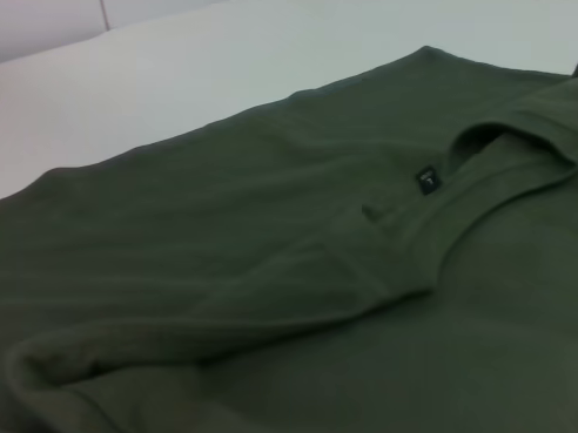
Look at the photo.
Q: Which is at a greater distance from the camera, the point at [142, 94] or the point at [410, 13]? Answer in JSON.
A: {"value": "point at [410, 13]"}
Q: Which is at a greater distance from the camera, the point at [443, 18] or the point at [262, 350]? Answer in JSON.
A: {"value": "point at [443, 18]"}
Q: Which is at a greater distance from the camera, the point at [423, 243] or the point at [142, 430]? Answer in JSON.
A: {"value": "point at [423, 243]"}
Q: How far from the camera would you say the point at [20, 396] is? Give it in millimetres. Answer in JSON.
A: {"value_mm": 309}
